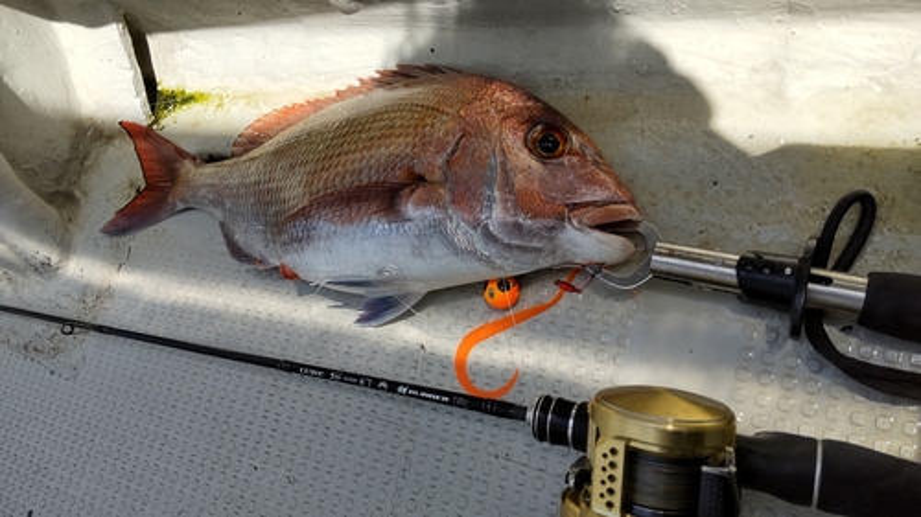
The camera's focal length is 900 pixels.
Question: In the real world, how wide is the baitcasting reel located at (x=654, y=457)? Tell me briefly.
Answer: Around 0.100 m across.

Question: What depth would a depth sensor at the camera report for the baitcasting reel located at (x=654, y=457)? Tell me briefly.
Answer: I'd estimate 0.545 m.

